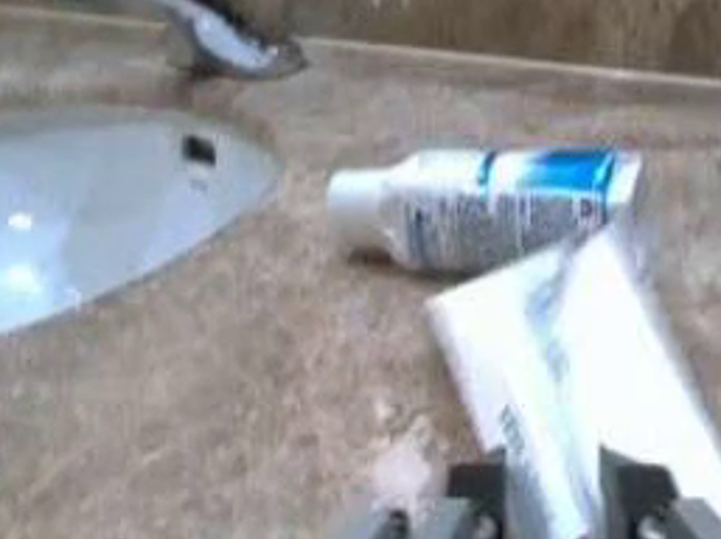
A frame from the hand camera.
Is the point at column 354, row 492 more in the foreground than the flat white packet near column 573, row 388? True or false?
False
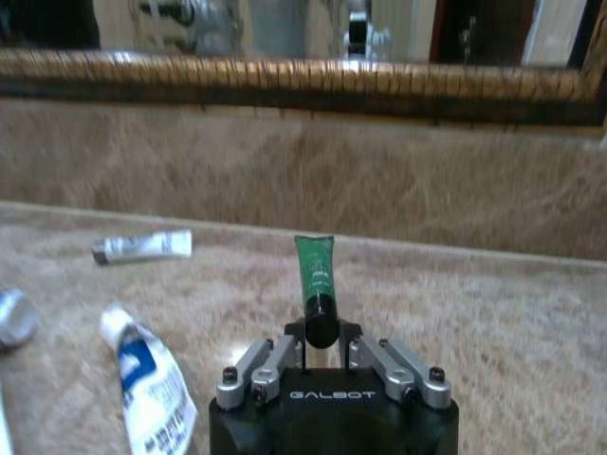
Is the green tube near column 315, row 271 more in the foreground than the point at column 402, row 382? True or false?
False
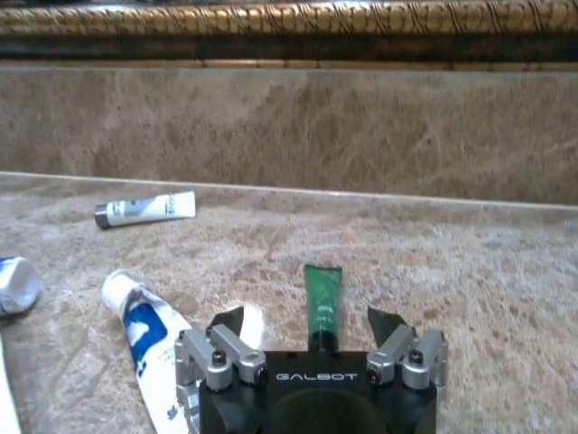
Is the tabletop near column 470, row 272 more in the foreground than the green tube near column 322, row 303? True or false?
False
